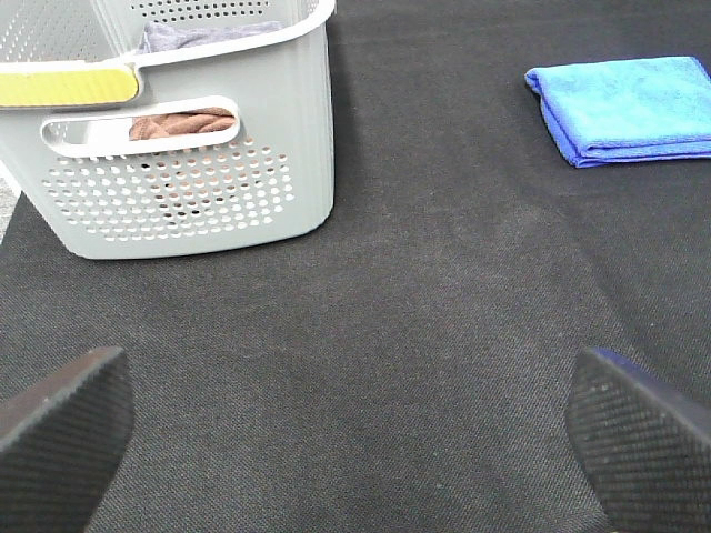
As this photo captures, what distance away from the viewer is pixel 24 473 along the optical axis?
0.081 metres

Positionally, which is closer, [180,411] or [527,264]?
[180,411]

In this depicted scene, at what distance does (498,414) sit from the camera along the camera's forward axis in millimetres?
360

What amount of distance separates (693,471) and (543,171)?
0.454m

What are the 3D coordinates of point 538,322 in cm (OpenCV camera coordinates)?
(13.5, 5.9, 40.2)

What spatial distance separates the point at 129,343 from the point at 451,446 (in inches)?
9.61

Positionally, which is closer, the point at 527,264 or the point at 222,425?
the point at 222,425

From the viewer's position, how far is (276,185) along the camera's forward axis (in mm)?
412

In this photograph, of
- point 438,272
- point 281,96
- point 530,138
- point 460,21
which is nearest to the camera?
point 281,96

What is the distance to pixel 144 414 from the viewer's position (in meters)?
0.376

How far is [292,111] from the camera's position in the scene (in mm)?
362

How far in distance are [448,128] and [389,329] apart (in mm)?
243

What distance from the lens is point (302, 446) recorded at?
354mm

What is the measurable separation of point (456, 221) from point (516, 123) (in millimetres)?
150

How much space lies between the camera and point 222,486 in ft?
1.119

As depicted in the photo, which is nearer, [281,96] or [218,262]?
[281,96]

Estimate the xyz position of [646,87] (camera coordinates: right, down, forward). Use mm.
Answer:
(281, -149, 532)

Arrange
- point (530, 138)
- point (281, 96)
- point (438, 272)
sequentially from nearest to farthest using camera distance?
point (281, 96)
point (438, 272)
point (530, 138)

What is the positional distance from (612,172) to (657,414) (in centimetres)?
46.0

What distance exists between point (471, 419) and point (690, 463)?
0.290 meters

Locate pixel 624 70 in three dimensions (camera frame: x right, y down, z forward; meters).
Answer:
(0.269, -0.170, 0.548)

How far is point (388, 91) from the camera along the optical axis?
0.599m

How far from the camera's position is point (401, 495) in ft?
1.089
